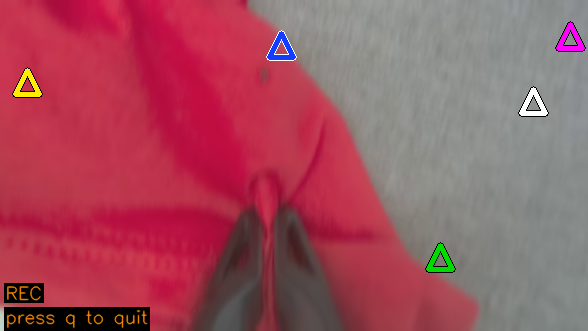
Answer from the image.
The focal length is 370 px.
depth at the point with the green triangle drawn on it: 9.7 centimetres
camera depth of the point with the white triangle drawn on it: 10.2 centimetres
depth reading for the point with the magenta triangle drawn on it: 10.5 centimetres
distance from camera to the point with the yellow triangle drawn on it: 10.7 centimetres
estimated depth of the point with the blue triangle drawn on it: 10.6 centimetres
